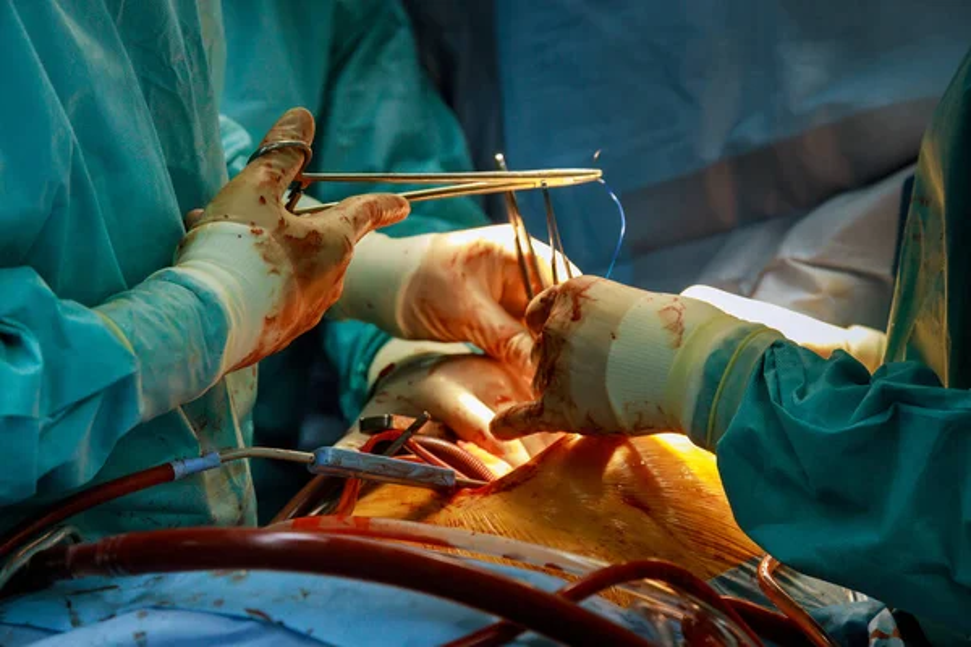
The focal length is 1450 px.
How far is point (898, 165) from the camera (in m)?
1.225
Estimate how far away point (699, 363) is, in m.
0.870
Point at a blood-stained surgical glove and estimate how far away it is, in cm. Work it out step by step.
Pixel: (623, 361)
Endpoints: (494, 419), (779, 335)
Size in the image = sqrt((779 - 494)^2 + (419 - 335)^2) = 297 px
True size ≈ 19.0 cm
Depth = focal length * true size / size in the image = 1450 * 19.0 / 297 = 92.8 cm
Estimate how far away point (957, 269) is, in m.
0.805
